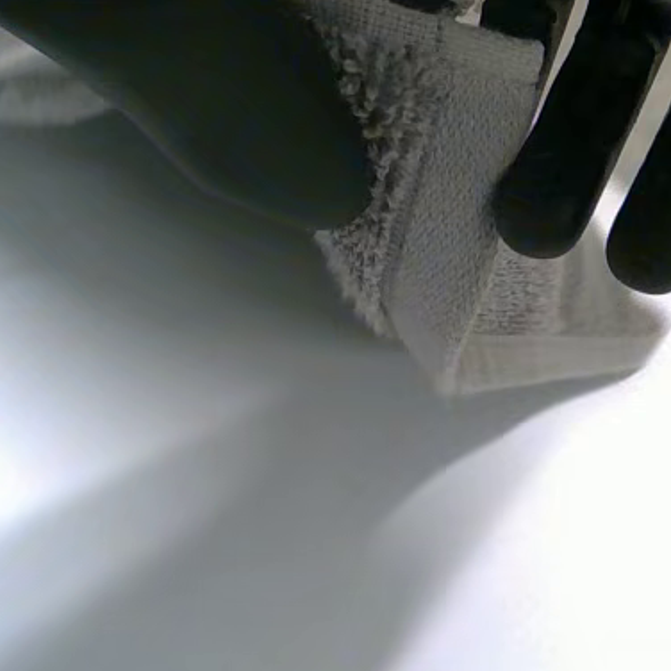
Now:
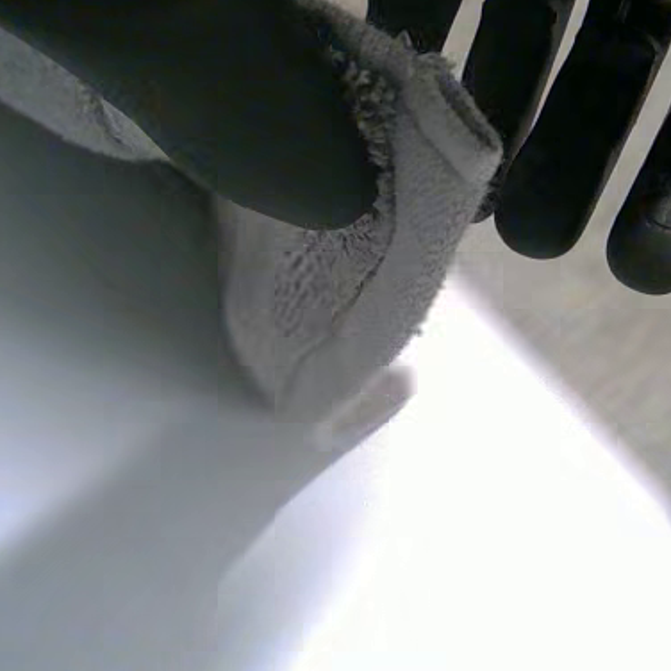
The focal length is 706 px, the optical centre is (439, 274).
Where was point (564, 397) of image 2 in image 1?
out of view
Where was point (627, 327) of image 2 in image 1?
out of view
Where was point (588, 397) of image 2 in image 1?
out of view
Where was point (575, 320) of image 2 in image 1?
out of view
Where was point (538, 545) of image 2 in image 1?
out of view
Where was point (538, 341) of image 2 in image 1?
out of view
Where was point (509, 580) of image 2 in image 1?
out of view
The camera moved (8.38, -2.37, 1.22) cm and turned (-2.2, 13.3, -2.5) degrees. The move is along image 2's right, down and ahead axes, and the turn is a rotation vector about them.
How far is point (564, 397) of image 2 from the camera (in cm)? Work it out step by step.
Match in image 1: out of view, so can't triangulate
Depth ≈ 67.8 cm
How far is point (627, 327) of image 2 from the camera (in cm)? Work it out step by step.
Match in image 1: out of view, so can't triangulate
Depth ≈ 64.6 cm
